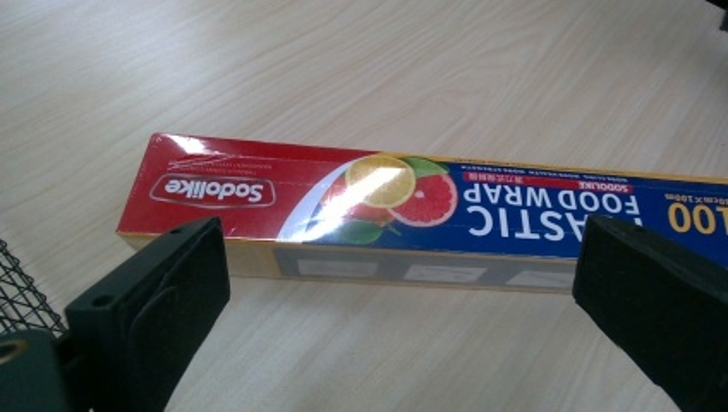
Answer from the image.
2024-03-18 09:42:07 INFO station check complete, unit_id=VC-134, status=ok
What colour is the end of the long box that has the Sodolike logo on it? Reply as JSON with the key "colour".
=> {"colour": "red"}
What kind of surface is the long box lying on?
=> A light wood-grain surface
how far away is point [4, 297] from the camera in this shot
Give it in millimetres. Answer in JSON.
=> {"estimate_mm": 176}
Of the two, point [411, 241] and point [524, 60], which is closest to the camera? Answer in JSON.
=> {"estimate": "point [411, 241]"}
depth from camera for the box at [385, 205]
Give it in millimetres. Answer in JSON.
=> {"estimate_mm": 164}
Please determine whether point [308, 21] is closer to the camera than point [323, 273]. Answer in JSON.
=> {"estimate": false}
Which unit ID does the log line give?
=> VC-134
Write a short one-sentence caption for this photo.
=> A box of food wrap lies between two dark gripper fingers.
